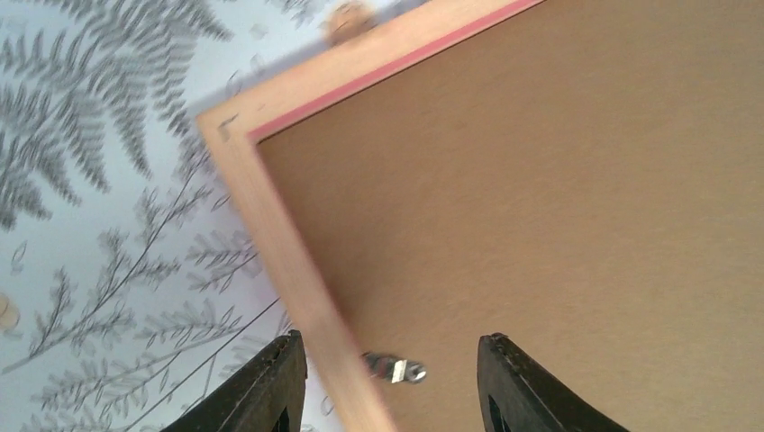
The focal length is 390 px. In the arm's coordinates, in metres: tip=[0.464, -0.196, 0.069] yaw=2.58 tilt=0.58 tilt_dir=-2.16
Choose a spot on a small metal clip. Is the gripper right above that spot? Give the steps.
Small metal clip: at (394, 369)
Going straight down, the gripper lands at: (389, 327)
Gap right in the image ~ 0.001 m
Gap up in the image ~ -0.015 m
Image right, in the arm's axes = (cos(yaw), sin(yaw)) = (cos(2.58), sin(2.58)) = (-0.846, 0.533)
Image up, in the arm's axes = (-sin(yaw), cos(yaw)) = (-0.533, -0.846)
Move = gap right * image right + gap up * image up = 0.001 * (-0.846, 0.533) + (-0.015) * (-0.533, -0.846) = (0.007, 0.013) m
Target = tip + move = (0.464, -0.196) + (0.007, 0.013) = (0.471, -0.183) m
Length of the move = sqrt(0.007**2 + 0.013**2) = 0.015 m
Lined up (within 0.02 m)? 0.015 < 0.02, so yes
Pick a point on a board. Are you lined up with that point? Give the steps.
Board: at (518, 195)
Going straight down, the gripper lands at: (389, 327)
Gap right in the image ~ 0.049 m
Gap up in the image ~ 0.048 m
Image right, in the arm's axes = (cos(yaw), sin(yaw)) = (cos(2.58), sin(2.58)) = (-0.846, 0.533)
Image up, in the arm's axes = (-sin(yaw), cos(yaw)) = (-0.533, -0.846)
Move = gap right * image right + gap up * image up = 0.049 * (-0.846, 0.533) + 0.048 * (-0.533, -0.846) = (-0.067, -0.014) m
Target = tip + move = (0.464, -0.196) + (-0.067, -0.014) = (0.397, -0.210) m
Length of the move = sqrt((-0.067)**2 + (-0.014)**2) = 0.068 m
Lined up (within 0.02 m)? 0.068 >= 0.02, so no
